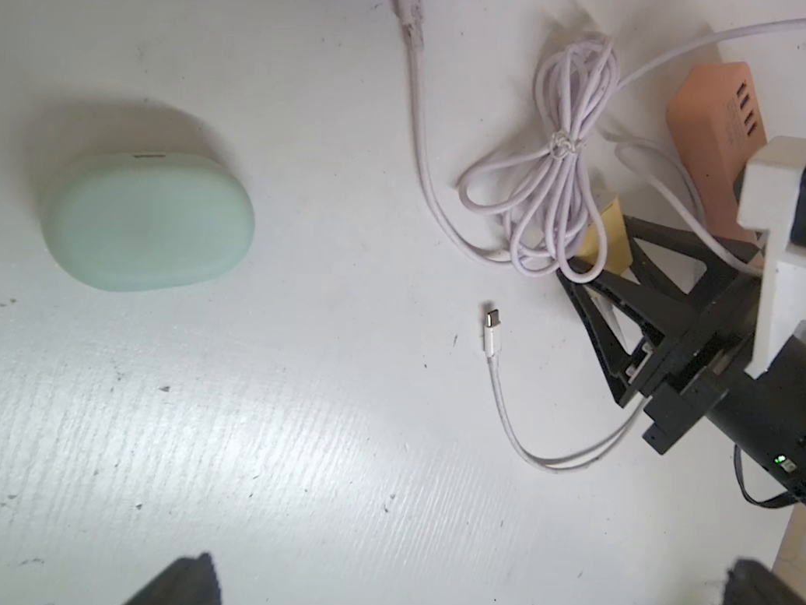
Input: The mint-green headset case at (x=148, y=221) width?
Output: 1.6 in
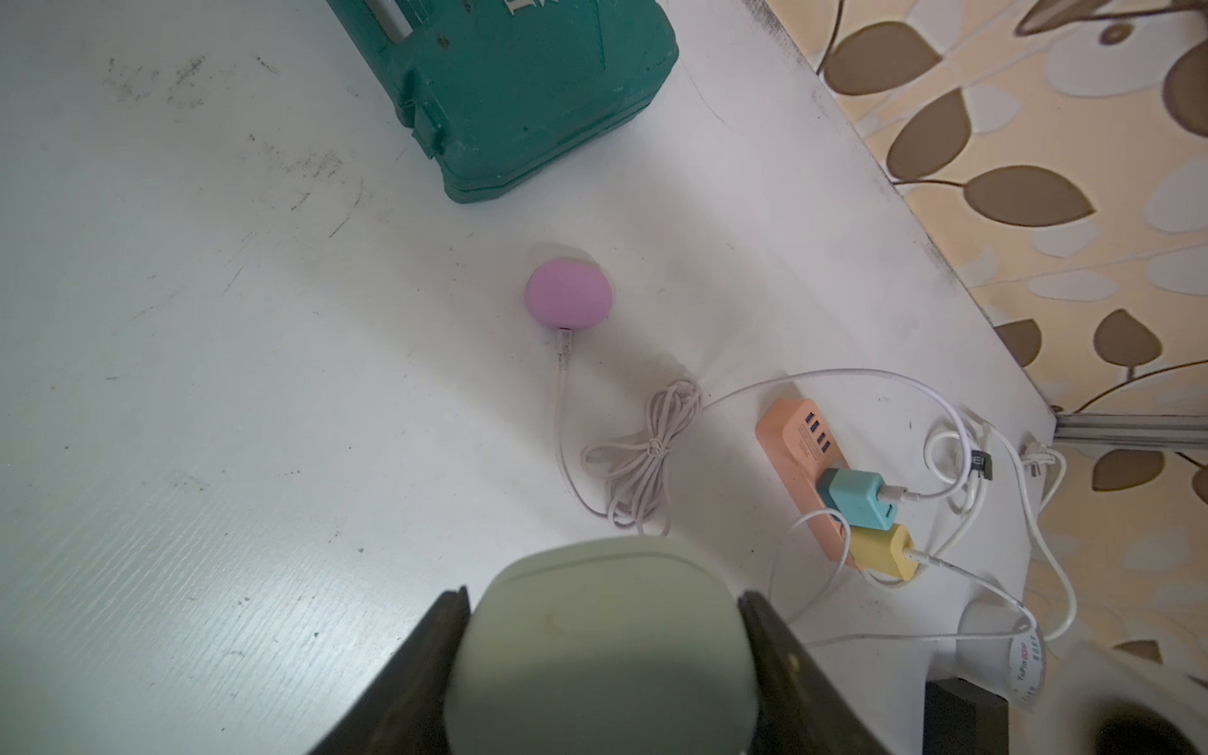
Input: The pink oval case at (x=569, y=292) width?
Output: 2.4 in
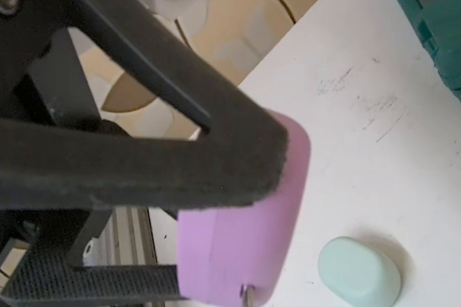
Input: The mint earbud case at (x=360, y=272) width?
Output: 1.5 in
